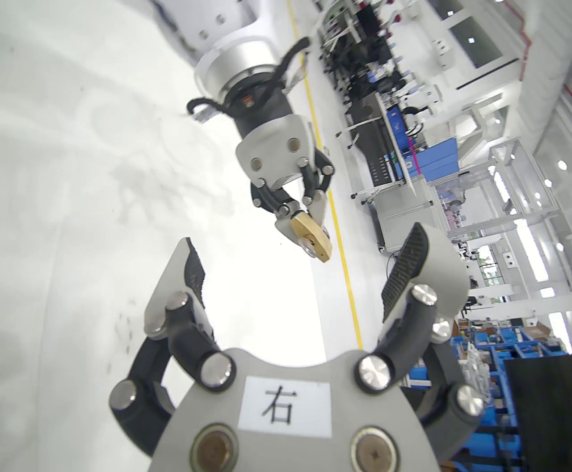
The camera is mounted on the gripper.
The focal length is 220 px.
### I want to know how far the padlock at [314, 237] is from the camera.
[A] 18 cm
[B] 11 cm
[C] 6 cm
[D] 4 cm
[A] 18 cm

### Is the spot at [389, 222] in excess of 200 cm from the lens?
[A] No
[B] Yes
[B] Yes

### What's the straight distance from the padlock at [314, 237] over to the spot at [349, 107]?
[A] 749 cm
[B] 1743 cm
[C] 1142 cm
[D] 491 cm
[D] 491 cm

### What's the straight distance from the spot at [389, 222] over to the spot at [404, 66]?
[A] 730 cm
[B] 1123 cm
[C] 475 cm
[D] 309 cm
[C] 475 cm

### State how much farther from the camera the spot at [404, 66] is than the spot at [328, 135].
[A] 212 cm
[B] 367 cm
[C] 123 cm
[D] 635 cm
[A] 212 cm

### I need the depth offset of the spot at [349, 107] relative to the spot at [373, 227], please.
[A] 58 cm
[B] 109 cm
[B] 109 cm

### What's nearer the camera in this picture, the spot at [273, 149] or the spot at [358, 301]?
[A] the spot at [273, 149]
[B] the spot at [358, 301]
[A] the spot at [273, 149]

### How far apart are the spot at [328, 135] and the spot at [373, 227] in real space, point to point?
[A] 149 cm
[B] 56 cm
[C] 34 cm
[D] 91 cm
[A] 149 cm

